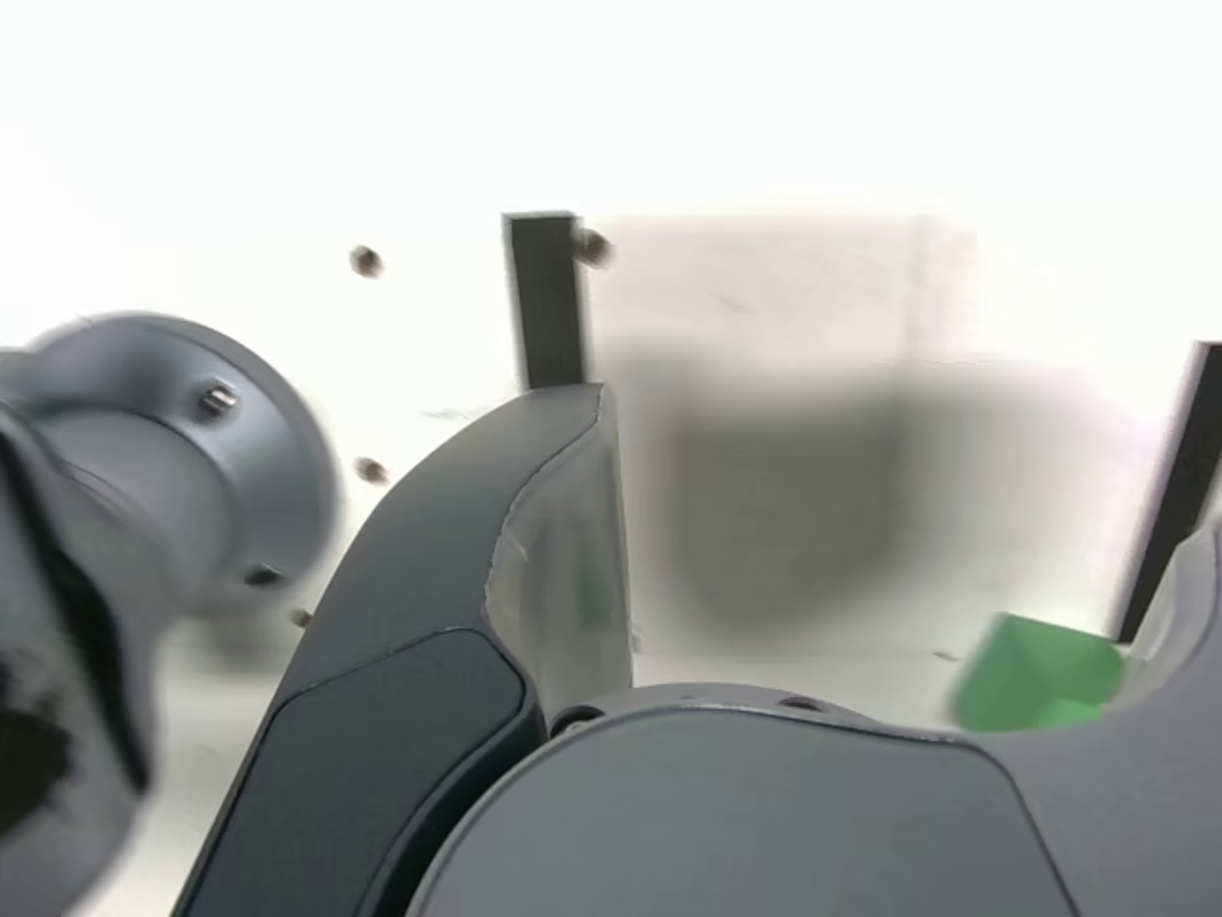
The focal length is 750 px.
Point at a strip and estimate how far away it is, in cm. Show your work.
Position in the image: (545, 297)
Opposite edges: (513, 302), (581, 294)
Span in the image = √((581 - 513)² + (302 - 294)²) = 68 px
True span ≈ 2.0 cm
Distance = focal length × true span / span in the image = 750 × 2.0 / 68 = 22.1 cm
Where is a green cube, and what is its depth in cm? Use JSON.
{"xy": [1032, 673], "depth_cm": 22.6}
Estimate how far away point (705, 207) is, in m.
0.197
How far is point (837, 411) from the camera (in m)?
0.220
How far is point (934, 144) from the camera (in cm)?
18.7
